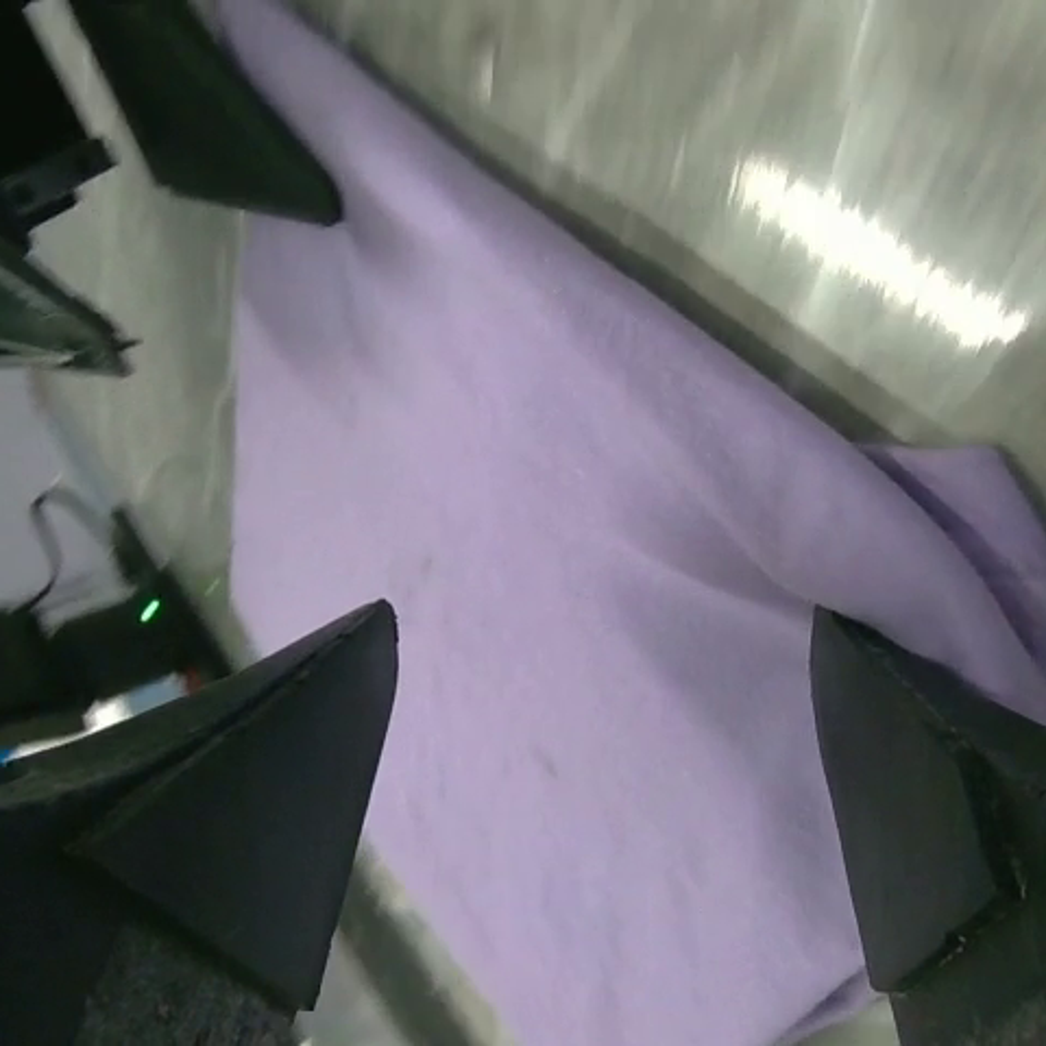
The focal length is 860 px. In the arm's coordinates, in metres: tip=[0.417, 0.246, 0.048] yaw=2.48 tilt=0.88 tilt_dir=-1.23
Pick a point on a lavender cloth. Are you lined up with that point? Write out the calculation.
Lavender cloth: pixel (602, 521)
Spot straight below the gripper: (699, 573)
Offset right in the image ≈ -0.027 m
Offset up in the image ≈ 0.002 m
Image right, in the arm's axes = (cos(yaw), sin(yaw)) = (cos(2.48), sin(2.48)) = (-0.789, 0.614)
Image up, in the arm's axes = (-sin(yaw), cos(yaw)) = (-0.614, -0.789)
Move = offset right × image right + offset up × image up = -0.027 × (-0.789, 0.614) + 0.002 × (-0.614, -0.789) = (0.020, -0.018) m
Target = tip + move = (0.417, 0.246) + (0.020, -0.018) = (0.437, 0.228) m
Length of the move = √(0.020² + (-0.018)²) = 0.027 m
Lined up (within 0.02 m)? 0.027 ≥ 0.02, so no
